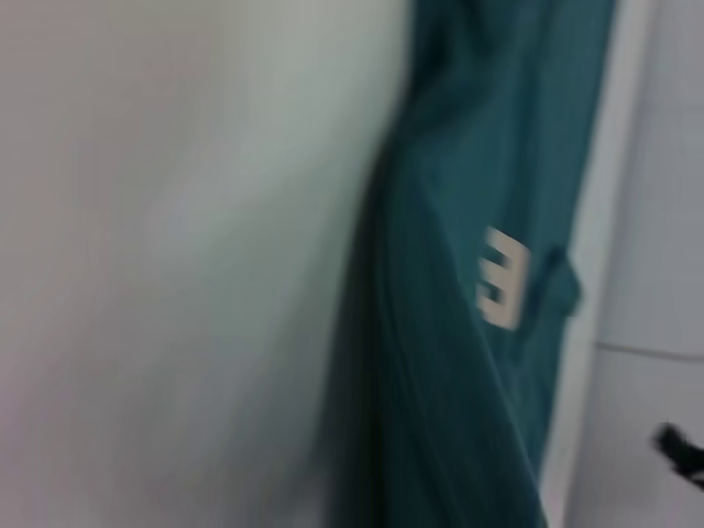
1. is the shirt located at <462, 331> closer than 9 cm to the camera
no
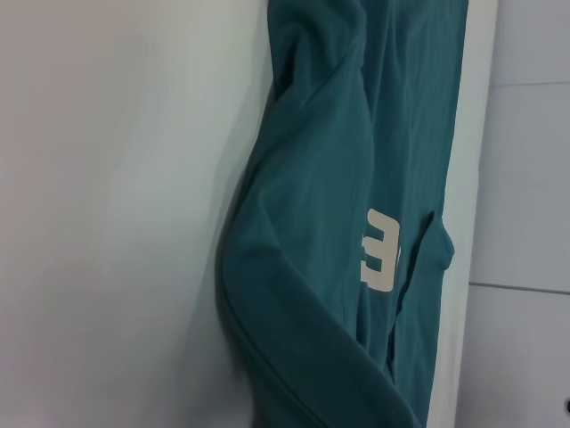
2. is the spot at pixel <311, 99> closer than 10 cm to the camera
no
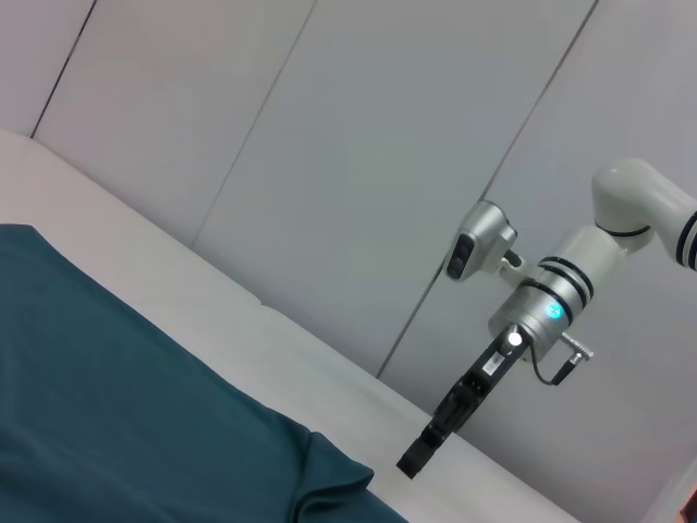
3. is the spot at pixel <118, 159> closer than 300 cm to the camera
yes
